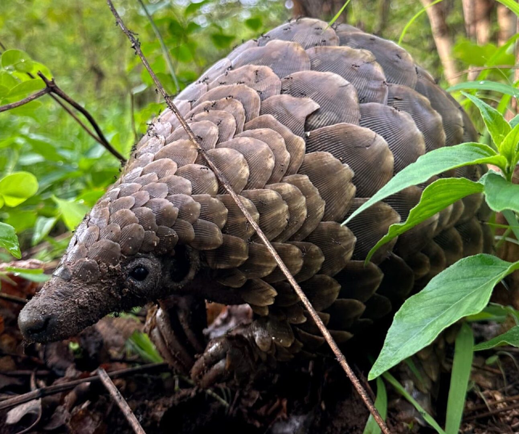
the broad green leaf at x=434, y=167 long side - 90 millimetres
